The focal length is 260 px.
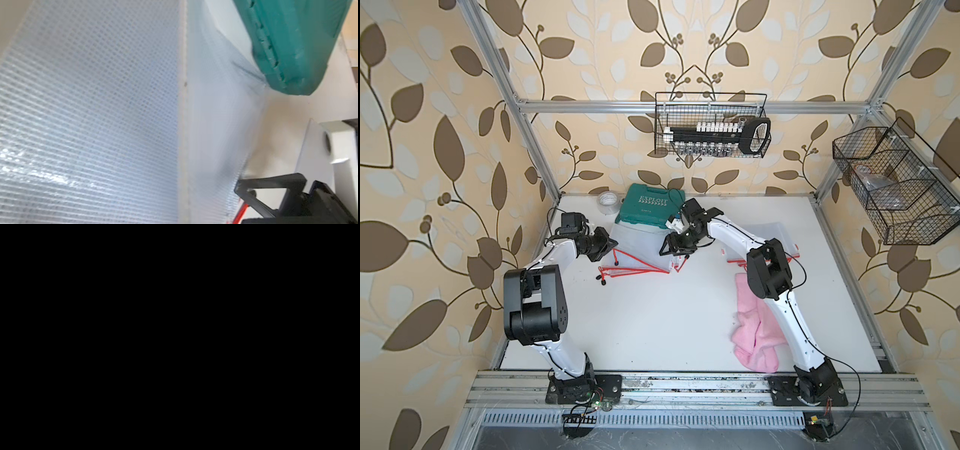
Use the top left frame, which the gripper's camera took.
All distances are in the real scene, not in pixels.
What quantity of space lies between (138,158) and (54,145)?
0.060 metres

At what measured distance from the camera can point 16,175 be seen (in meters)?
0.138

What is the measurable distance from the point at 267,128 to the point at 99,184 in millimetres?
233

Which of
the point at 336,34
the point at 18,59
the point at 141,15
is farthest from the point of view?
the point at 336,34

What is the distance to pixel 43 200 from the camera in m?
0.150

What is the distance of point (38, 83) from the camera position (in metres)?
0.136

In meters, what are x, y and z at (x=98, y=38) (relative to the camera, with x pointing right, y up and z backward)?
(-0.046, 0.040, -0.152)

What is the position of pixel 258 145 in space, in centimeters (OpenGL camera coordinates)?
(10.1, -3.9, -32.9)

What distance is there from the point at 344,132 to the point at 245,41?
13.0 cm

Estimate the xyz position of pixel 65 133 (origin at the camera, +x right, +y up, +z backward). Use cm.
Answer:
(-6.3, -1.1, -15.1)

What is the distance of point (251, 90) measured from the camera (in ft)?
0.944

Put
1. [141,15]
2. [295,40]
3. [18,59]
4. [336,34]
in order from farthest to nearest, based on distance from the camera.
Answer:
[336,34]
[295,40]
[141,15]
[18,59]

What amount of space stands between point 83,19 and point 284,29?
0.533 feet

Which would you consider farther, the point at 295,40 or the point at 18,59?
the point at 295,40

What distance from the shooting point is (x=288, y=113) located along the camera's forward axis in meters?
0.375

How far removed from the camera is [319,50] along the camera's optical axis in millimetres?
266

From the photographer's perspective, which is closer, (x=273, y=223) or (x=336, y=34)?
(x=273, y=223)

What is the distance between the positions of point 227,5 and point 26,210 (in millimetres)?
204

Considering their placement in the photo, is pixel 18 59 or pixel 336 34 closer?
pixel 18 59

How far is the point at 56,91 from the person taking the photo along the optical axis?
0.142 m

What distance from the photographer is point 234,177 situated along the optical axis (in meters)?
0.299

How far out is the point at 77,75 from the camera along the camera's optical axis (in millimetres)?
149

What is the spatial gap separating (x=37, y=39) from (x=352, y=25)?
1.843 feet
